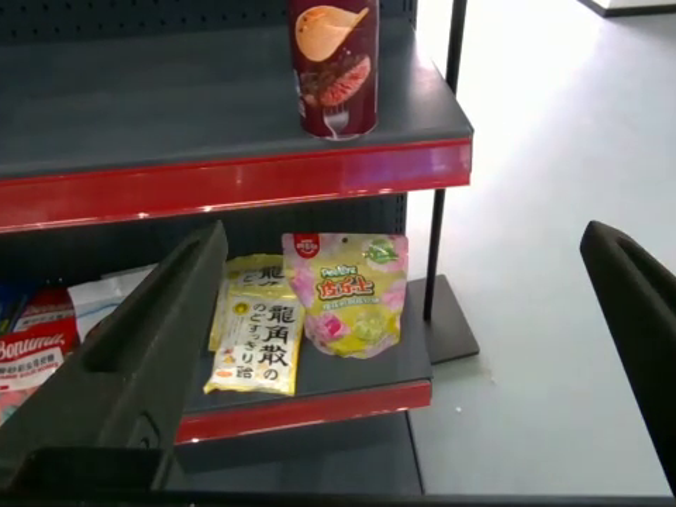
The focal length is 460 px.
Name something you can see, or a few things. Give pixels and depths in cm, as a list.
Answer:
- snack bags (262, 331): 75.0 cm

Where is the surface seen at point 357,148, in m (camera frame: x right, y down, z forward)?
(0.016, -0.086, 0.381)

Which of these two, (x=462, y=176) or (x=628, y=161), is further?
(x=628, y=161)

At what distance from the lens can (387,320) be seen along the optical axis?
2.298ft

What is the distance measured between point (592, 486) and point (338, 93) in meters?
1.173

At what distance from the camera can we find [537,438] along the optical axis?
3.847ft

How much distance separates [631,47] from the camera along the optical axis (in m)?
2.718

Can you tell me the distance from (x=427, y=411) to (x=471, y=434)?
0.408ft

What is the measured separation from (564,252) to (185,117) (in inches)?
60.24

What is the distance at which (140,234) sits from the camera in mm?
833

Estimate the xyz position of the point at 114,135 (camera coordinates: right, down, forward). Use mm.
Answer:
(-190, -101, 407)

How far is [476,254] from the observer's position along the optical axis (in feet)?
5.362

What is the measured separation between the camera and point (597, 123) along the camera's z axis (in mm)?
2171

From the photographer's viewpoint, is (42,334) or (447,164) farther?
(42,334)

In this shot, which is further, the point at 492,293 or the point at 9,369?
the point at 492,293

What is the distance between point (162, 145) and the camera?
1.277 ft

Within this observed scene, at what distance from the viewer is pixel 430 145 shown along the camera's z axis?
15.20 inches

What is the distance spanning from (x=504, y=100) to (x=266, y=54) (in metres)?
2.104
